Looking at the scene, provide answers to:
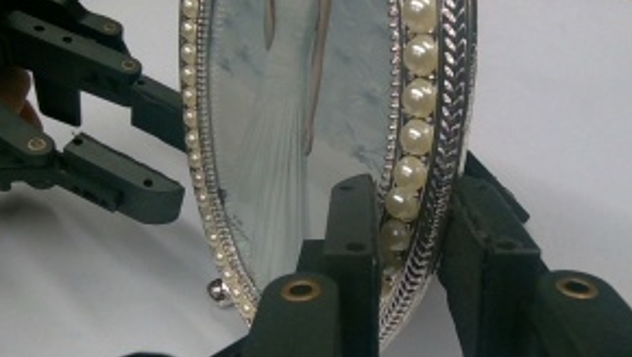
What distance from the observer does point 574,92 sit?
0.848 feet

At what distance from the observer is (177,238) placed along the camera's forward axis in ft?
0.769

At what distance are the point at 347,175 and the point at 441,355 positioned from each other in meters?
0.094

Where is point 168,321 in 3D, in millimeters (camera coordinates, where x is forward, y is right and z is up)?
(202, -60, -59)

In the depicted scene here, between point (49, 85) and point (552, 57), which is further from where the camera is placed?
point (552, 57)

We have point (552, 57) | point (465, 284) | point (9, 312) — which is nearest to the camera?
point (465, 284)

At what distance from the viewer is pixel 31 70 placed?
21.4cm

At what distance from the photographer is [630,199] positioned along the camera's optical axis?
20.1 cm

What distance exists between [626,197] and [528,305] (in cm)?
17.0

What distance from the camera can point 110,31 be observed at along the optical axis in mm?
214

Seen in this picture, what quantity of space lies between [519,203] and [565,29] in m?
0.168

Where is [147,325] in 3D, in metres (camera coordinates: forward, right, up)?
(0.203, -0.069, -0.061)

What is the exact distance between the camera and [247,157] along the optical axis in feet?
0.536

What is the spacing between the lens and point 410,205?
0.090 metres

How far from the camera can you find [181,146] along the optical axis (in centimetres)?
20.8

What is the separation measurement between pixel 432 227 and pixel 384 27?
0.040 m

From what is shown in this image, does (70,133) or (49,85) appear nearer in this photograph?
(49,85)

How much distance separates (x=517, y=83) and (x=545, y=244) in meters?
0.119

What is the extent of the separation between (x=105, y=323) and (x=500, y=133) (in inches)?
8.19

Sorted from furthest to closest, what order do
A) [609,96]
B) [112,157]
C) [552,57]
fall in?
[552,57], [609,96], [112,157]

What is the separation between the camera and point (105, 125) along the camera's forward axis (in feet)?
1.030

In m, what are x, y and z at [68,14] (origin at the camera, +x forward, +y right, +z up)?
(0.209, -0.102, 0.068)
